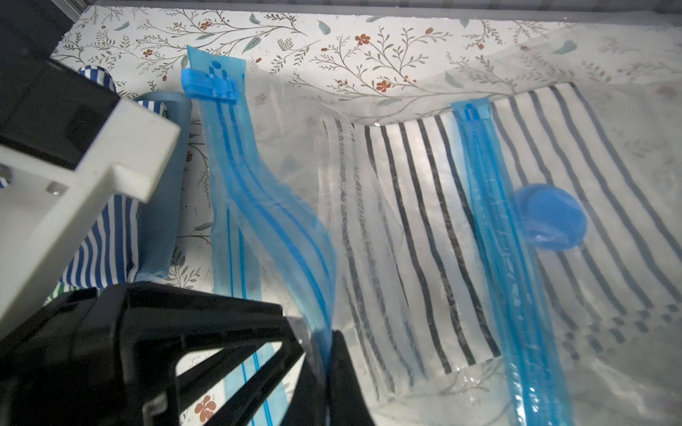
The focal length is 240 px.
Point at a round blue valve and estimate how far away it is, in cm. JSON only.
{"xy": [564, 233], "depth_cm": 19.1}
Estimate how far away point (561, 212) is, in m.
0.198
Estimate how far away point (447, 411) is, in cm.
16.9
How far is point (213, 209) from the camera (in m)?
0.253
